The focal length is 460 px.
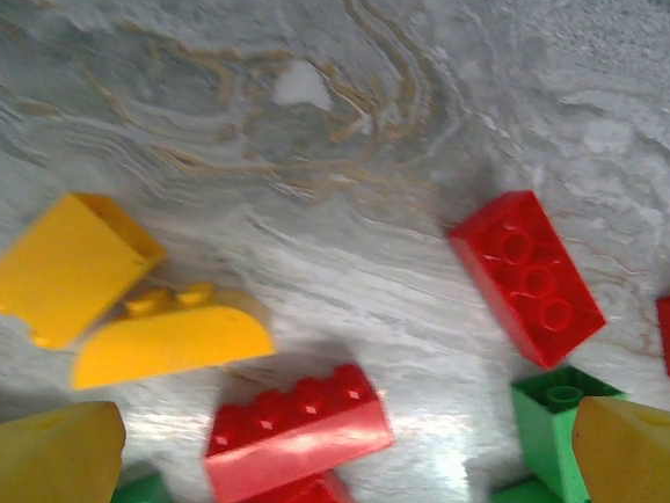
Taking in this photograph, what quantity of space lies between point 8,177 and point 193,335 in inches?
3.50

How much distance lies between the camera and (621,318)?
205mm

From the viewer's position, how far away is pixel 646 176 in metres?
0.200

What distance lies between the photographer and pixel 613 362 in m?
0.206

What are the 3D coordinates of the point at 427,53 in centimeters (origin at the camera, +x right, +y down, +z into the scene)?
(3.6, -7.8, 17.9)

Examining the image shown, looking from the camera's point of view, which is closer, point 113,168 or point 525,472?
point 113,168

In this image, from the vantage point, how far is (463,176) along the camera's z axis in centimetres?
18.6

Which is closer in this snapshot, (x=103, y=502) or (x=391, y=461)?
(x=103, y=502)

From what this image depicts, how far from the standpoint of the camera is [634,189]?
20.0cm

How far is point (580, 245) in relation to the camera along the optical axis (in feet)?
0.650

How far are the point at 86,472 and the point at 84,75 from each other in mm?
137

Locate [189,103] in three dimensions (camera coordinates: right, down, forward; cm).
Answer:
(-5.3, -5.4, 16.7)

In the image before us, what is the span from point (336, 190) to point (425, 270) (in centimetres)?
4.9

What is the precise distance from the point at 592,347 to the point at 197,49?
208mm

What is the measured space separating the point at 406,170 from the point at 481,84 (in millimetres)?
47

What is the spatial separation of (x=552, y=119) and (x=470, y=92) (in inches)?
1.53

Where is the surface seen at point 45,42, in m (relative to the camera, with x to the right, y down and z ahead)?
(-0.101, -0.073, 0.158)

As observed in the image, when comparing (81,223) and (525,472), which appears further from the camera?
(525,472)

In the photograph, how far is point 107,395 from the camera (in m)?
0.172

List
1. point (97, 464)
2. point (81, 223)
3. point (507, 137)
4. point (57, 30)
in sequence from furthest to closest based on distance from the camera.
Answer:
1. point (507, 137)
2. point (57, 30)
3. point (81, 223)
4. point (97, 464)

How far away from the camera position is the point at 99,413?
0.086m

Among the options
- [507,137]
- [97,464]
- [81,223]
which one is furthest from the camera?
[507,137]

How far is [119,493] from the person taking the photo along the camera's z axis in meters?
0.171
